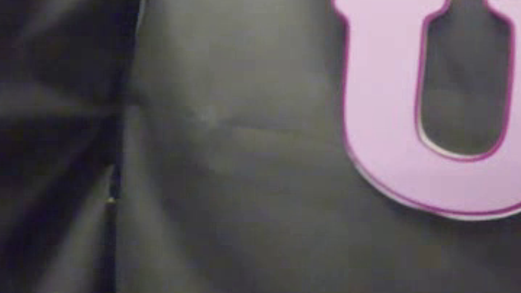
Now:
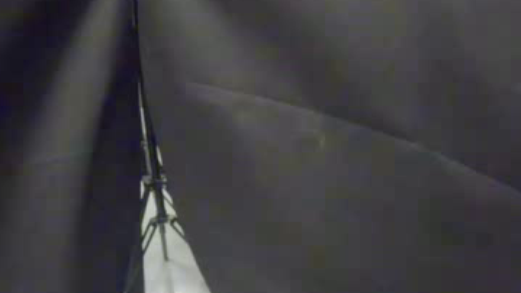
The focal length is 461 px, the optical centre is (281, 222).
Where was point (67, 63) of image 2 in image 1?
[43, 285]
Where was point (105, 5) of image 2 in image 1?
[83, 232]
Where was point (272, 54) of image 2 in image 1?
out of view
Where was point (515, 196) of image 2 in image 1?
out of view
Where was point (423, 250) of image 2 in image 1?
out of view
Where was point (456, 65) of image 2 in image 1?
out of view
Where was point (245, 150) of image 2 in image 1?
out of view
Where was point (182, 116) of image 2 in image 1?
out of view
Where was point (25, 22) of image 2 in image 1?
[4, 244]
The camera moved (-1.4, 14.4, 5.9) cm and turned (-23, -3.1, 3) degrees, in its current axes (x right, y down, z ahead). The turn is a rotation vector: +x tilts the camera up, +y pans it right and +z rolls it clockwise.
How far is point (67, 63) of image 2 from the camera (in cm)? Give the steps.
Match in image 1: (43, 285)
Lens distortion: too large to triangulate
Estimated depth ≈ 63.3 cm
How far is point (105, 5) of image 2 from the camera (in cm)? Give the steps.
Match in image 1: (83, 232)
Lens distortion: too large to triangulate
Estimated depth ≈ 63.1 cm
